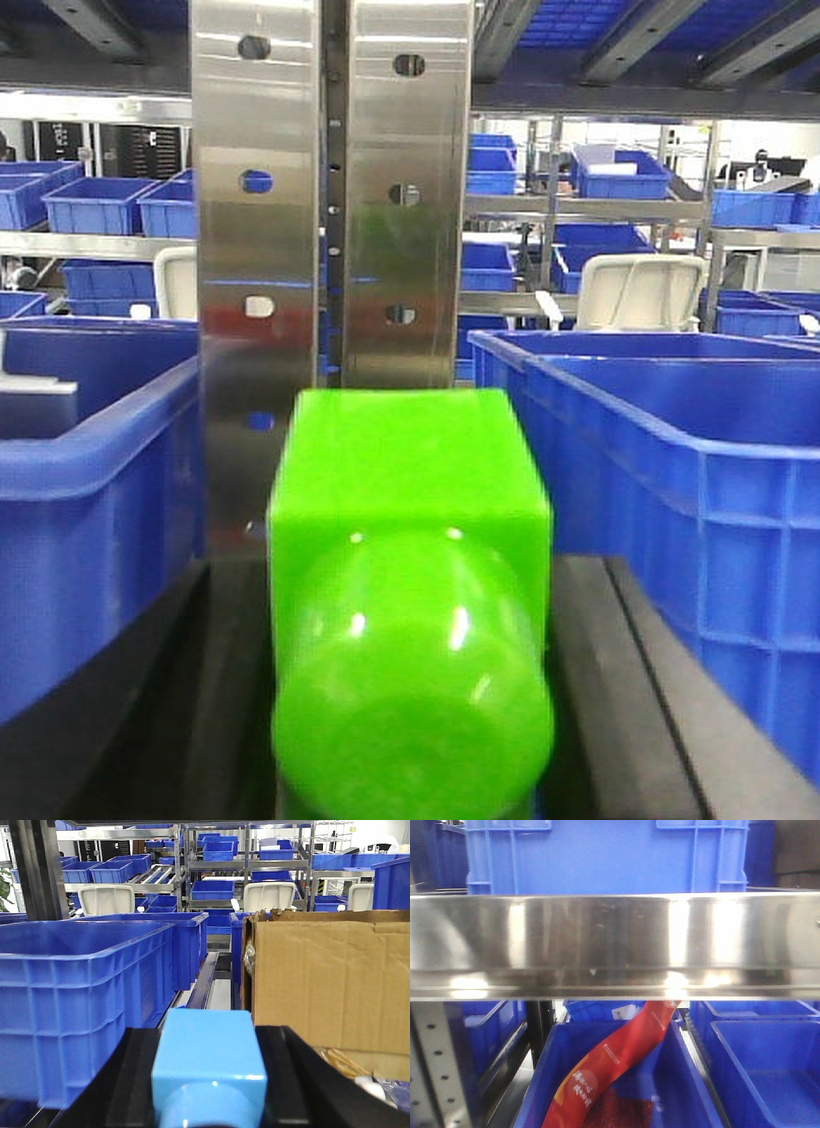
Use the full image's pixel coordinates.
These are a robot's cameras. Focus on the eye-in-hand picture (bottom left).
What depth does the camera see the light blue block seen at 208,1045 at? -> approximately 90 millimetres
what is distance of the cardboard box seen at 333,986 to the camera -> approximately 390 millimetres
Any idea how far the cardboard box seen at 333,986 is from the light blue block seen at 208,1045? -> approximately 338 millimetres
